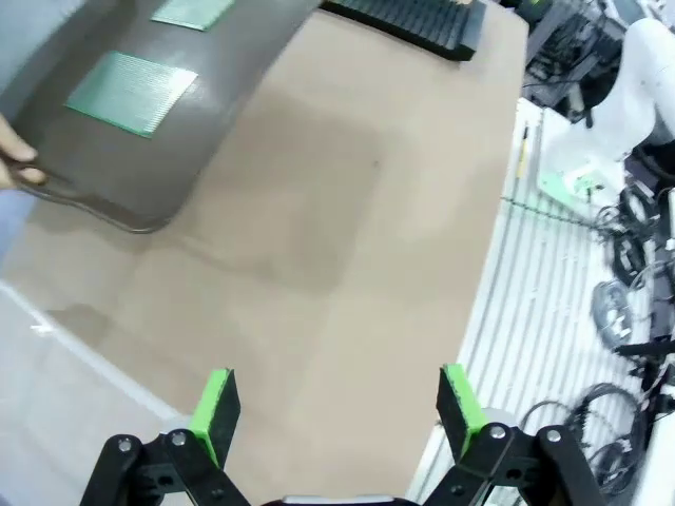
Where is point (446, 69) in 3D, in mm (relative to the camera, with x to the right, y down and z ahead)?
(182, -318, 569)

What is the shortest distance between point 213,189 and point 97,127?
17.4cm

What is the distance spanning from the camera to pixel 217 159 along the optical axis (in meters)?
0.453

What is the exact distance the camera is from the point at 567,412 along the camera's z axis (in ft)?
1.891

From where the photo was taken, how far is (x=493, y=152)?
0.534m

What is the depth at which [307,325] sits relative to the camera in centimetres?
41.7

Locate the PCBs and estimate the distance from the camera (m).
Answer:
(132, 93), 0.297 m

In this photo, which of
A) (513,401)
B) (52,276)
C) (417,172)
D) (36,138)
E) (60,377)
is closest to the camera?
(36,138)

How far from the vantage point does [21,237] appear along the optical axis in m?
0.379

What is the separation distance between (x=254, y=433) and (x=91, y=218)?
1.064ft

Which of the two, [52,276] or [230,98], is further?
[52,276]

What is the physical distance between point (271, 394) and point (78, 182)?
286mm

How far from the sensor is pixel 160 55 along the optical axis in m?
0.312

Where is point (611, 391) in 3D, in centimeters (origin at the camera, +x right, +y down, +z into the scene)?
(54.7, 26.7, 59.1)

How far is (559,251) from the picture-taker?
26.35 inches

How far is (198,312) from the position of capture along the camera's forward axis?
1.311 ft

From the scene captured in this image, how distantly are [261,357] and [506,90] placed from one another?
1.930 feet

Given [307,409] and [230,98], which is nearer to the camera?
[230,98]
